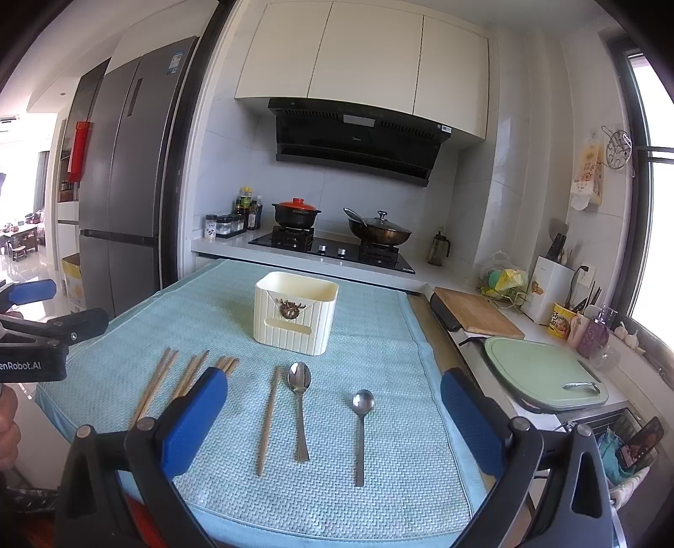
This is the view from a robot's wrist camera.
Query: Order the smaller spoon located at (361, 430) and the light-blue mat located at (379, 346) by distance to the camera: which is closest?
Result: The smaller spoon
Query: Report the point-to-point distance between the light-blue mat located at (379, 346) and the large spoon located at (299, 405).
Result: ~11.1in
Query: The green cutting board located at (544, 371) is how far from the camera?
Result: ~16.8in
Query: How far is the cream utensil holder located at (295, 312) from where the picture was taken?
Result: ~19.3in
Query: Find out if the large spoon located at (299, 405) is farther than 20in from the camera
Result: No
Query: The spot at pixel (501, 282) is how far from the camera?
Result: ~33.7in
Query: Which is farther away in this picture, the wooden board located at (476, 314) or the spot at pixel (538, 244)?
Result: The spot at pixel (538, 244)
